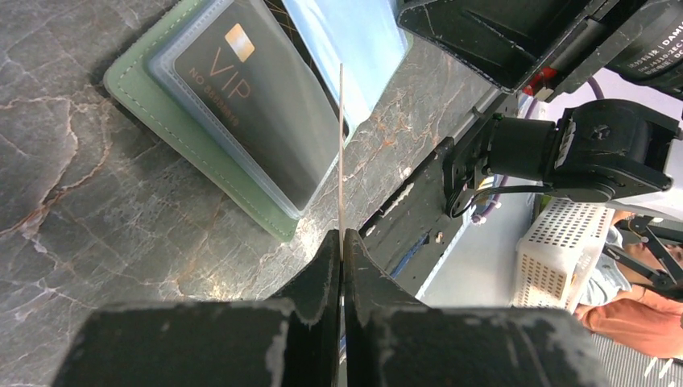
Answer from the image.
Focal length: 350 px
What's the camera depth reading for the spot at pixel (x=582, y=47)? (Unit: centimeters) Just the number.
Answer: 17.5
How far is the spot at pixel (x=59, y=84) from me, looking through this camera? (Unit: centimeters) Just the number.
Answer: 9.7
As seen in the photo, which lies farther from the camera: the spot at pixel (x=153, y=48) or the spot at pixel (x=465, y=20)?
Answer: spot at pixel (x=465, y=20)
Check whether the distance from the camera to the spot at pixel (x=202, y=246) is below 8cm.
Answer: No
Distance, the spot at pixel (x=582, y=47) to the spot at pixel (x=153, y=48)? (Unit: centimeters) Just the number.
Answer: 19.4
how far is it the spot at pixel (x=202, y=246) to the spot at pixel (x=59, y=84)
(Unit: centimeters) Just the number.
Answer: 7.3
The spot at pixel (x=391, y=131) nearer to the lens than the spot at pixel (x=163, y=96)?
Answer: No
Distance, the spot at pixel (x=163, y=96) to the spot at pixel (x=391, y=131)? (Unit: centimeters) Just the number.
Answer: 15.6
